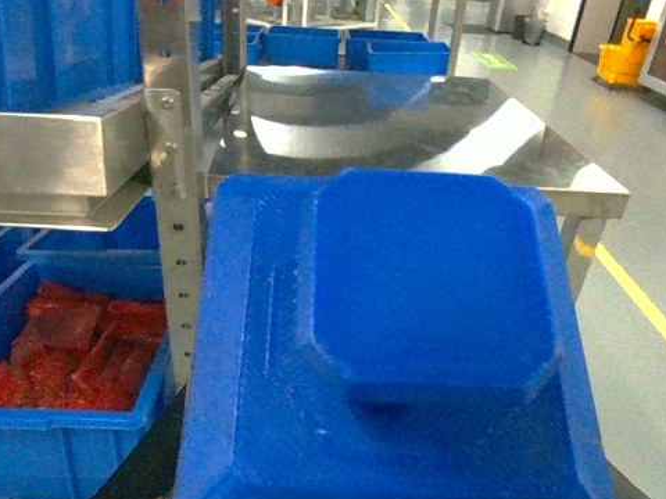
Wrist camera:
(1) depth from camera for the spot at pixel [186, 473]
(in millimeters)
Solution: Approx. 60 mm.
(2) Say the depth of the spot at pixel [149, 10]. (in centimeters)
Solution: Approx. 53.9 cm.
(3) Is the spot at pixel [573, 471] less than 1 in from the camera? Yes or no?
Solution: No.
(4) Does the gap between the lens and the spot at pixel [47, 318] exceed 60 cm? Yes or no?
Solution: Yes.
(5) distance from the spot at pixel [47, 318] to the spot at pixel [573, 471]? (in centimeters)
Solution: Approx. 113.1 cm.
